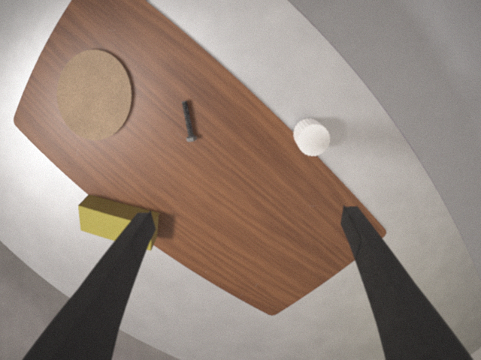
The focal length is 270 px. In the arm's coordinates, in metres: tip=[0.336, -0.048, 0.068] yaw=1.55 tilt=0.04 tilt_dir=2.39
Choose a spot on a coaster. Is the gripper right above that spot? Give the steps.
Coaster: at (95, 94)
Spot straight below the gripper: (246, 138)
Error right in the image ≈ -0.155 m
Error up in the image ≈ 0.060 m
Image right, in the arm's axes = (cos(yaw), sin(yaw)) = (cos(1.55), sin(1.55)) = (0.021, 1.000)
Image up, in the arm's axes = (-sin(yaw), cos(yaw)) = (-1.000, 0.021)
Move = error right × image right + error up × image up = -0.155 × (0.021, 1.000) + 0.060 × (-1.000, 0.021) = (-0.063, -0.154) m
Target = tip + move = (0.336, -0.048) + (-0.063, -0.154) = (0.273, -0.202) m
Length of the move = √((-0.063)² + (-0.154)²) = 0.166 m
Lined up (within 0.02 m)? 0.166 ≥ 0.02, so no
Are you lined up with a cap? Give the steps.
Cap: at (311, 137)
Spot straight below the gripper: (246, 138)
Error right in the image ≈ 0.060 m
Error up in the image ≈ 0.006 m
Image right, in the arm's axes = (cos(yaw), sin(yaw)) = (cos(1.55), sin(1.55)) = (0.021, 1.000)
Image up, in the arm's axes = (-sin(yaw), cos(yaw)) = (-1.000, 0.021)
Move = error right × image right + error up × image up = 0.060 × (0.021, 1.000) + 0.006 × (-1.000, 0.021) = (-0.005, 0.060) m
Target = tip + move = (0.336, -0.048) + (-0.005, 0.060) = (0.331, 0.012) m
Length of the move = √((-0.005)² + 0.060²) = 0.060 m
Lined up (within 0.02 m)? 0.060 ≥ 0.02, so no
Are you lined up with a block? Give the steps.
Block: at (109, 217)
Spot straight below the gripper: (246, 138)
Error right in the image ≈ -0.159 m
Error up in the image ≈ -0.072 m
Image right, in the arm's axes = (cos(yaw), sin(yaw)) = (cos(1.55), sin(1.55)) = (0.021, 1.000)
Image up, in the arm's axes = (-sin(yaw), cos(yaw)) = (-1.000, 0.021)
Move = error right × image right + error up × image up = -0.159 × (0.021, 1.000) + (-0.072) × (-1.000, 0.021) = (0.069, -0.161) m
Target = tip + move = (0.336, -0.048) + (0.069, -0.161) = (0.405, -0.209) m
Length of the move = √(0.069² + (-0.161)²) = 0.175 m
Lined up (within 0.02 m)? 0.175 ≥ 0.02, so no
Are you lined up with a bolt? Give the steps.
Bolt: at (188, 122)
Spot straight below the gripper: (246, 138)
Error right in the image ≈ -0.055 m
Error up in the image ≈ 0.021 m
Image right, in the arm's axes = (cos(yaw), sin(yaw)) = (cos(1.55), sin(1.55)) = (0.021, 1.000)
Image up, in the arm's axes = (-sin(yaw), cos(yaw)) = (-1.000, 0.021)
Move = error right × image right + error up × image up = -0.055 × (0.021, 1.000) + 0.021 × (-1.000, 0.021) = (-0.022, -0.055) m
Target = tip + move = (0.336, -0.048) + (-0.022, -0.055) = (0.314, -0.103) m
Length of the move = √((-0.022)² + (-0.055)²) = 0.059 m
Lined up (within 0.02 m)? 0.059 ≥ 0.02, so no
